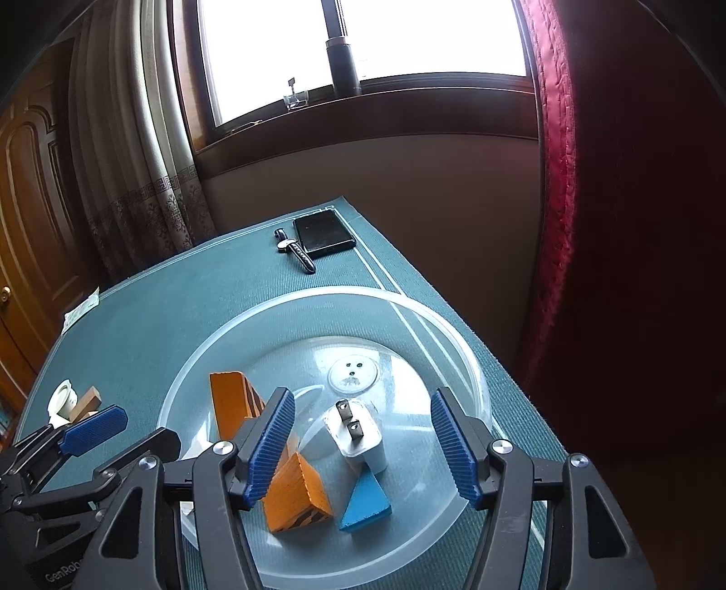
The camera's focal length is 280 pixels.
In this image, the depth of the spot at pixel (224, 407) is roughly 17.0 cm.
The depth of the spot at pixel (497, 449) is 7.3 cm.
In camera coordinates, the spot at pixel (295, 216) has a depth of 52.3 cm.
In the real scene, the spot at pixel (497, 449) and the spot at pixel (150, 287) are separated by 56.8 cm, point to point.
Depth comparison of the spot at pixel (496, 391) and the spot at pixel (150, 287): the farther is the spot at pixel (150, 287).
From where the picture was taken, the spot at pixel (236, 333) is about 22.9 cm away.
